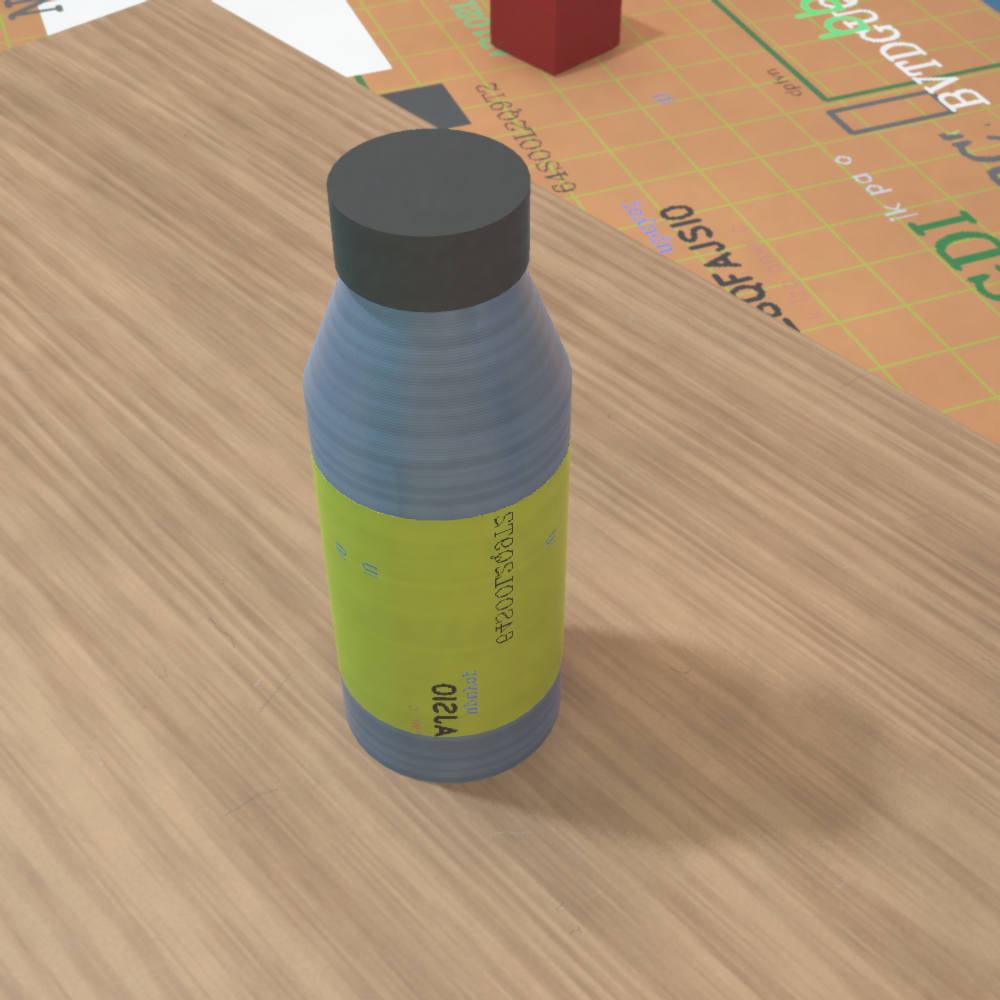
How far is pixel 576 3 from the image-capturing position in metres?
0.474

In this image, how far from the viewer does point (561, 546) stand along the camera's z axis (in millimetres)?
254

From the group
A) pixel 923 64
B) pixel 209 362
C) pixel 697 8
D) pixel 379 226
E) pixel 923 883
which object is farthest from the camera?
pixel 697 8

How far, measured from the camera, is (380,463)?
0.731ft

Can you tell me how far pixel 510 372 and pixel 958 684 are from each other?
5.22 inches

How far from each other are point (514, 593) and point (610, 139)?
25.0cm

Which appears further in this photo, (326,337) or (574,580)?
(574,580)

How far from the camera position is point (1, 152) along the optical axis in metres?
0.451

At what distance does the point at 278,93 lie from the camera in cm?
47.8

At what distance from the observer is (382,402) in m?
0.219

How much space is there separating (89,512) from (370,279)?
0.494 feet

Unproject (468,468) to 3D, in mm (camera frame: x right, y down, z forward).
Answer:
(-5, -5, 222)

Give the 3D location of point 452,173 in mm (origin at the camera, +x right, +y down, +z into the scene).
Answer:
(-7, -48, 213)

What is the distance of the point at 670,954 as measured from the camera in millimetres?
252

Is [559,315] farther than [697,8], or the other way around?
[697,8]

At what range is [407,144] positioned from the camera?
219 mm

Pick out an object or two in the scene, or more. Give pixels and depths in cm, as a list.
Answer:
- bottle (441, 457): 22.0 cm

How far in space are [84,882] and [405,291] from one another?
0.428 ft
